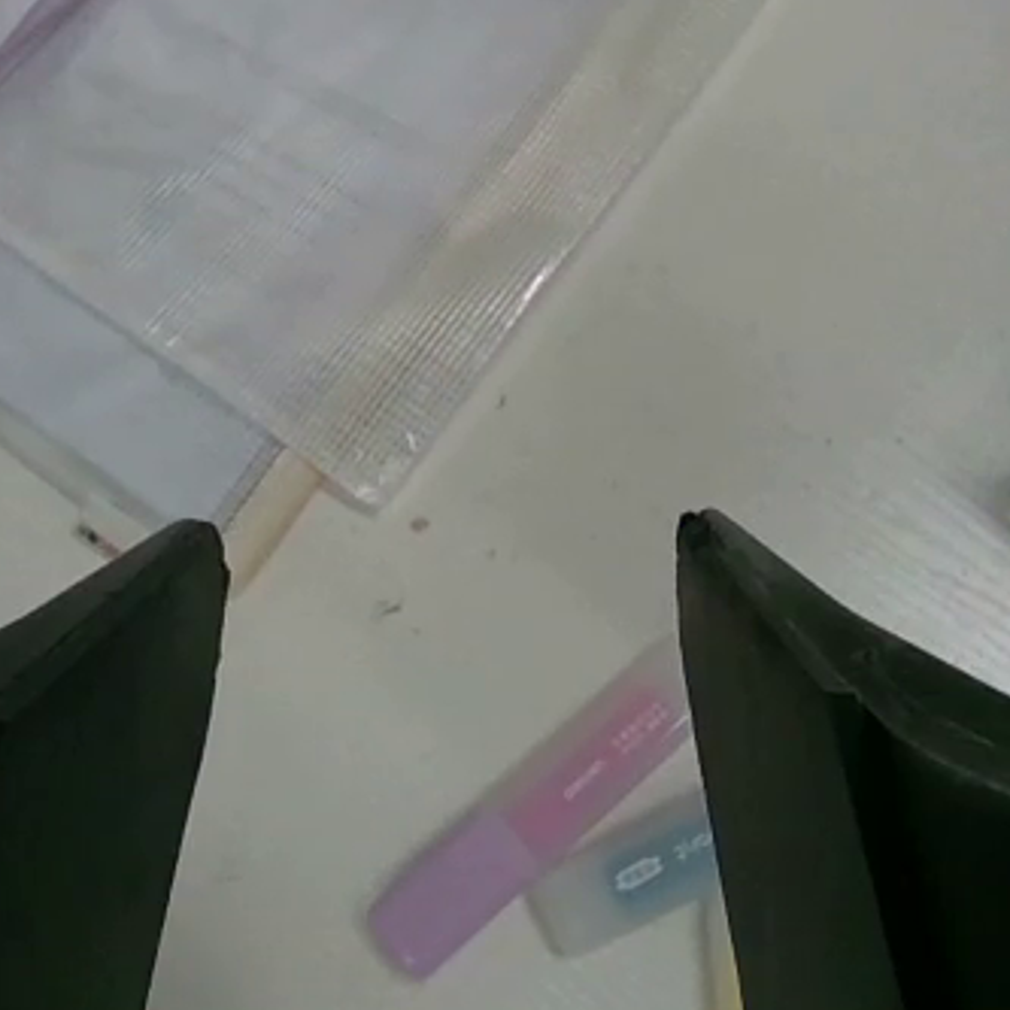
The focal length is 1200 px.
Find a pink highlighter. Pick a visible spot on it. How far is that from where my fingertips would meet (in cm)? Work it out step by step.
Where the fingertips would meet: at (449, 540), depth ≈ 14.9 cm
Pink highlighter: at (529, 823), depth ≈ 33.4 cm
Ahead = object depth − fingertip depth = 33.4 − 14.9 = 18.5 cm
Right of the fingertips ≈ 1.6 cm
Down from the fingertips ≈ 10.3 cm
Straight-line distance = √(ahead² + right² + down²) = √(18.5² + 1.6² + 10.3²) = 21.2 cm
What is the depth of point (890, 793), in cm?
7.1
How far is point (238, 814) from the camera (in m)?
0.35
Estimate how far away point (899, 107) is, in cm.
39.9
